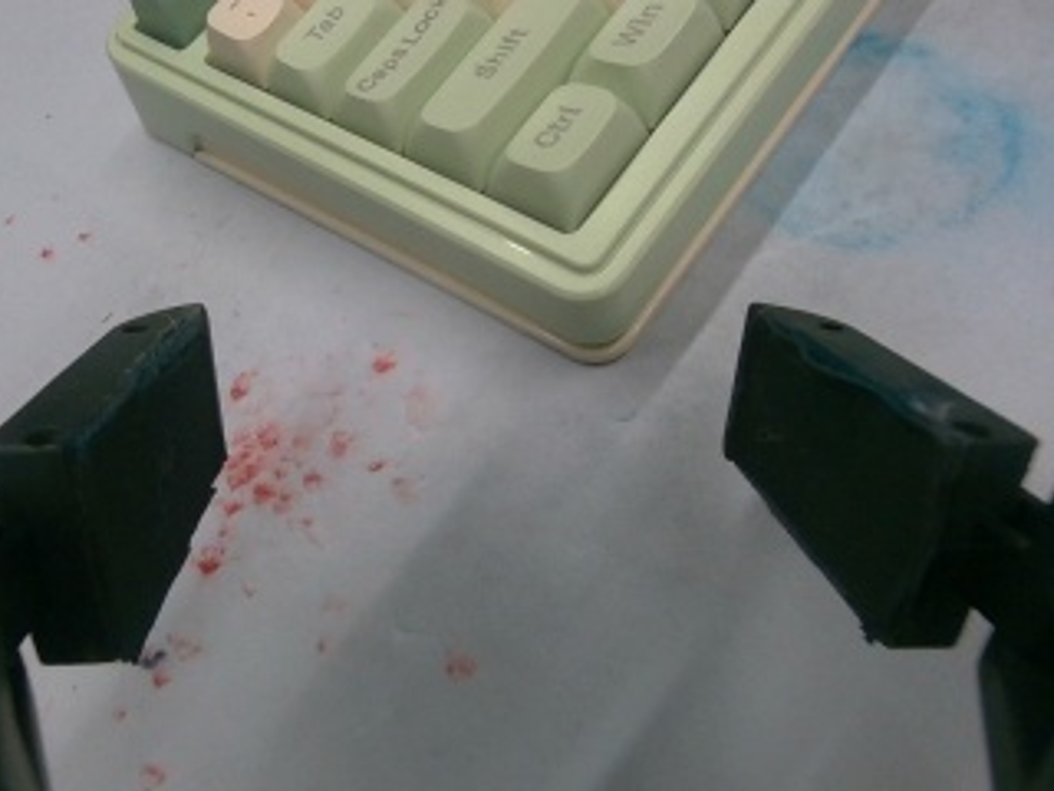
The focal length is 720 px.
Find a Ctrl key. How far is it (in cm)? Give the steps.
Pixel: (574, 143)
Endpoints: (525, 212), (612, 96)
Span in the image = sqrt((612 - 525)^2 + (212 - 96)^2) = 145 px
Actual span: about 2.2 cm
Depth = focal length * actual span / span in the image = 720 * 2.2 / 145 = 10.9 cm
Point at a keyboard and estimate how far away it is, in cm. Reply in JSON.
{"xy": [528, 140], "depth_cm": 11.5}
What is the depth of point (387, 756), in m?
0.111
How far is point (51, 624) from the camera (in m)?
0.075
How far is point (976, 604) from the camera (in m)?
0.071
